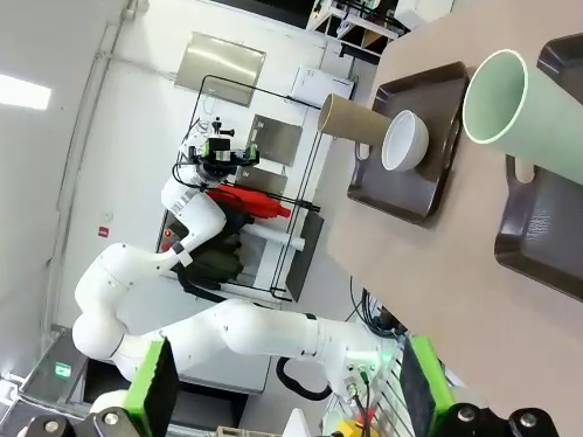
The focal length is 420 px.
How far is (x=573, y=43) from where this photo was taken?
39.3 centimetres

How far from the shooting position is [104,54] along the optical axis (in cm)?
365.9

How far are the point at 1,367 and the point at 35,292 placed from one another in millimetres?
814

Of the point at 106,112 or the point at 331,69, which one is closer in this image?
the point at 106,112

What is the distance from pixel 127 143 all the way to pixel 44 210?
1.088m

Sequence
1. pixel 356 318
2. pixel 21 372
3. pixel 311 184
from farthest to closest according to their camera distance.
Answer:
pixel 311 184, pixel 21 372, pixel 356 318

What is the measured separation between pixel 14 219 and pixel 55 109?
38.32 inches

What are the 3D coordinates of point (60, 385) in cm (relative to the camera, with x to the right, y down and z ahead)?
(-234.8, 168.6, 364.2)

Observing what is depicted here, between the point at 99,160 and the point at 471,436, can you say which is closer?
the point at 471,436

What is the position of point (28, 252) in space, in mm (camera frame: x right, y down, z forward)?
(-2260, 287, 3166)

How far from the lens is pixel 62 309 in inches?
159.39

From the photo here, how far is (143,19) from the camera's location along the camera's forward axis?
151.99 inches

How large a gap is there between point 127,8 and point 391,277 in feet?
13.918

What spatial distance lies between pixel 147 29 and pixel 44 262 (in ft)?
8.292

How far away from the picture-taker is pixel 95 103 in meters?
3.766

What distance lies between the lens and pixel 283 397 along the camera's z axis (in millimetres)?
3828

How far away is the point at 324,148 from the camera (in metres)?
4.469

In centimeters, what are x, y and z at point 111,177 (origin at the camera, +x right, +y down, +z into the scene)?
(-180.0, -42.3, 398.7)

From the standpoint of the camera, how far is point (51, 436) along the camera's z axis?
3.15 inches

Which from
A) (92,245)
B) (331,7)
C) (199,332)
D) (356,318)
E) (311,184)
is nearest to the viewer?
(199,332)

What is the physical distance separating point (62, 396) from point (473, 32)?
431.7cm

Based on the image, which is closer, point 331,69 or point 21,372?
point 21,372

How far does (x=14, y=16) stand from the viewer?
2088 mm
